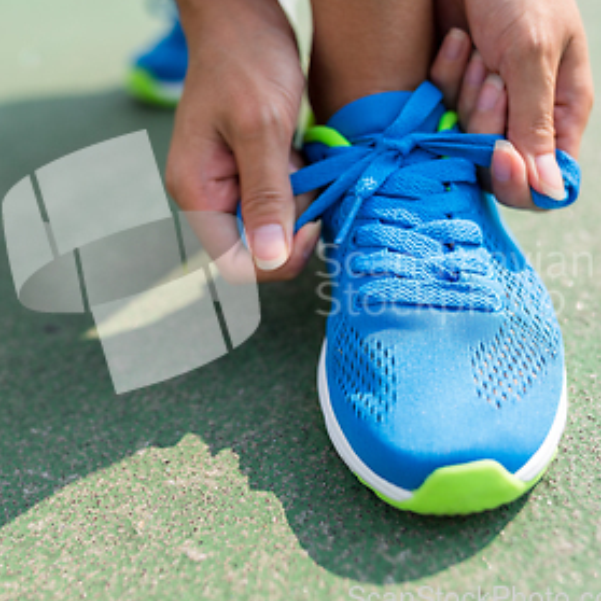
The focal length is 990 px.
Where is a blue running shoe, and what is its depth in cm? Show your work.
Position in the image: (431, 311)
Edge pixels: (384, 95), (474, 509)
Size in pixels = sqrt((474 - 384)^2 + (509 - 95)^2) = 424 px
Actual size ≈ 17.0 cm
Depth = focal length * actual size / size in pixels = 990 * 17.0 / 424 = 39.7 cm
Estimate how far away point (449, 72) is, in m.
0.45
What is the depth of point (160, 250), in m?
0.56
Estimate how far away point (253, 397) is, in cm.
43.3
